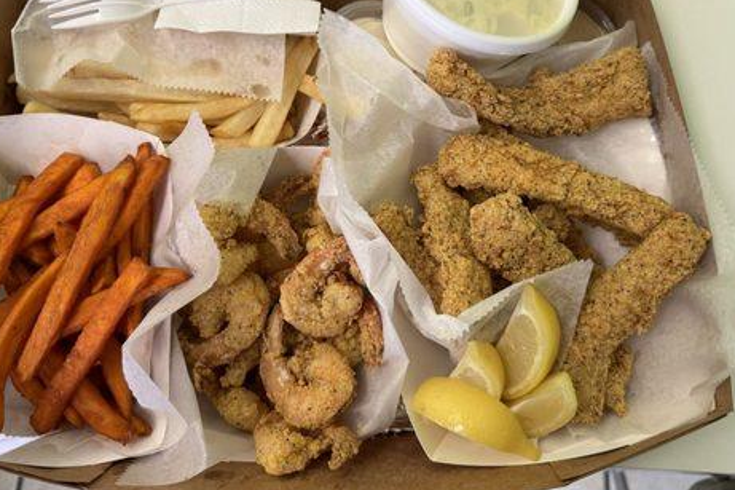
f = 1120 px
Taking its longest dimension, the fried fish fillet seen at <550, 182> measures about 12.1 cm.
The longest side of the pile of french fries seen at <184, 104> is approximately 16.5 cm.
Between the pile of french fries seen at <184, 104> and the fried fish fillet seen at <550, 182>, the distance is 20.0 cm.
